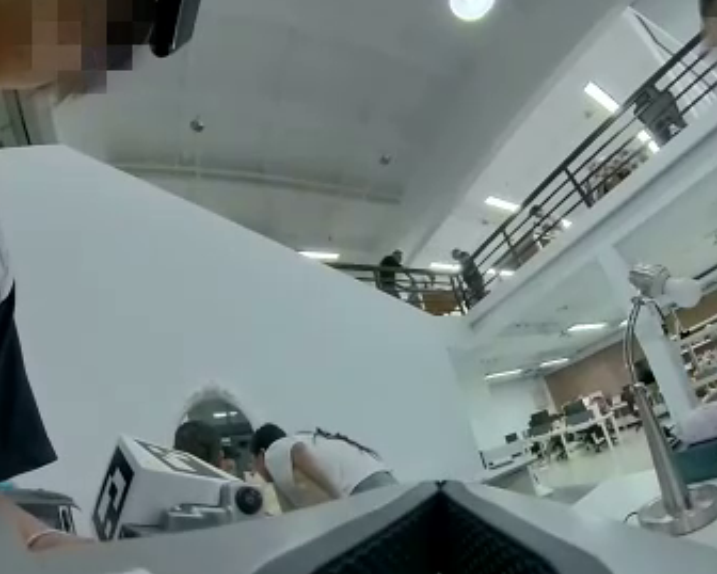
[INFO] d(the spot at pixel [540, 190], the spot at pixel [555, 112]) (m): 2.2
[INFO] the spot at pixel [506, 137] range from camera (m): 4.5
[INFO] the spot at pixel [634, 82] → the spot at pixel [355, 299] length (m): 6.1
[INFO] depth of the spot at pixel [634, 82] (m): 3.8
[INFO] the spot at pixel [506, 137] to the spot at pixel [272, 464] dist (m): 5.2
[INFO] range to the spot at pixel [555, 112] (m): 4.6
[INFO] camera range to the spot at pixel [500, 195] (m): 6.4
